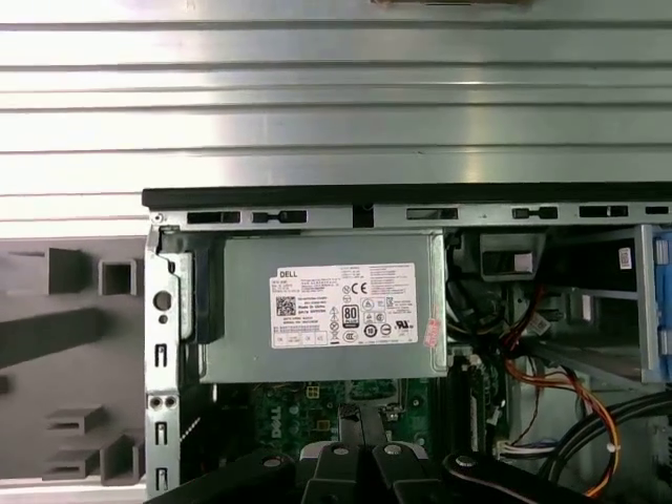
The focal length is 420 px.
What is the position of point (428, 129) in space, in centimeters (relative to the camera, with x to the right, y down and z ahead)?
(8.7, -12.0, 38.9)

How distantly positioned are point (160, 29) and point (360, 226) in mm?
316

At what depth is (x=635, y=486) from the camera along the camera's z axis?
1.228 ft

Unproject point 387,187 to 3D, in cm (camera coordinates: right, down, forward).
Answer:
(2.6, -3.5, 21.1)

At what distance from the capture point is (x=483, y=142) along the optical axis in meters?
0.390

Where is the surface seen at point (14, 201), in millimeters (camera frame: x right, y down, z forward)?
(-295, -51, 376)

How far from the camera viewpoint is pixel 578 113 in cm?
39.3

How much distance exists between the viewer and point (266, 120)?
0.385 meters

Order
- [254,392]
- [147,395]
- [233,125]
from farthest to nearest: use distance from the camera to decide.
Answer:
[233,125] > [254,392] > [147,395]

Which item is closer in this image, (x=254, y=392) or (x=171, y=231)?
(x=171, y=231)

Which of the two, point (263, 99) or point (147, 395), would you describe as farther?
point (263, 99)

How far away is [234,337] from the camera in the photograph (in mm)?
220

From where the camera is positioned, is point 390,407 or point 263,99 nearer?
point 390,407

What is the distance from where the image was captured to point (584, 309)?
14.71 inches

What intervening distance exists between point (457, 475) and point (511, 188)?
0.156 metres

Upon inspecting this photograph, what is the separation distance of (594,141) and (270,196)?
0.344 metres

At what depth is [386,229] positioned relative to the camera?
0.220 meters

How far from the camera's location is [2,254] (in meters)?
0.366

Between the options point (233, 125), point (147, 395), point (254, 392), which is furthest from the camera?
point (233, 125)

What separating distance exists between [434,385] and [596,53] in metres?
0.352

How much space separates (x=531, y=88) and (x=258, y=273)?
33.2cm

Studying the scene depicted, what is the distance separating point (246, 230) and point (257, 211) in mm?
12

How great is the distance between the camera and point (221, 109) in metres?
0.384
